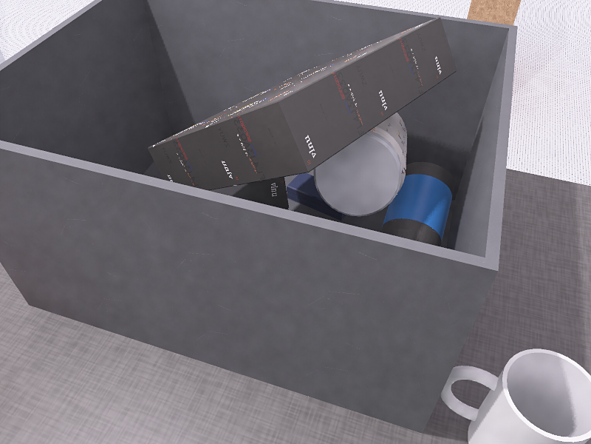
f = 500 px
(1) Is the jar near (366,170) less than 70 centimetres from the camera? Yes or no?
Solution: yes
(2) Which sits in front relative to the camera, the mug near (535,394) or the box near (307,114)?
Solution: box
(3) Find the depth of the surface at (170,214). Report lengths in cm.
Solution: 32.7
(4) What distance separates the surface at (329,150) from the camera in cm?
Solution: 32.2
